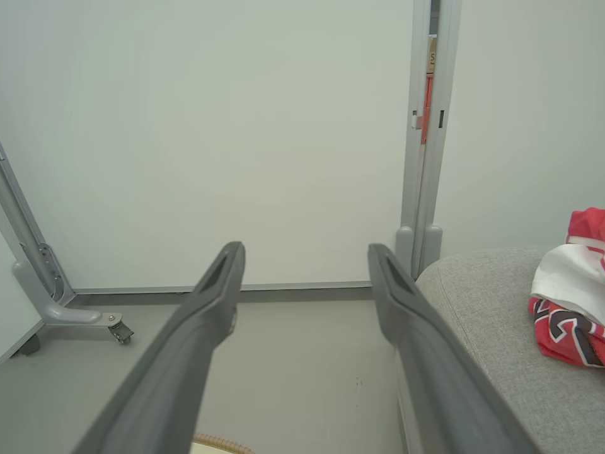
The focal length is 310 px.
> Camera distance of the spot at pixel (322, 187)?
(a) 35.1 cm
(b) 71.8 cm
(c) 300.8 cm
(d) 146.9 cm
(b)
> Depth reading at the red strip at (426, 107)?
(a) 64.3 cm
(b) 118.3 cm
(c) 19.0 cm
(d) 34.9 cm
(a)
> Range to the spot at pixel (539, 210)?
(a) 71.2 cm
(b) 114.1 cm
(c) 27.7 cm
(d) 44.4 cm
(a)
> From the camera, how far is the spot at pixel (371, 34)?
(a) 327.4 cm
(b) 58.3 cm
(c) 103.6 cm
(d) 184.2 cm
(b)
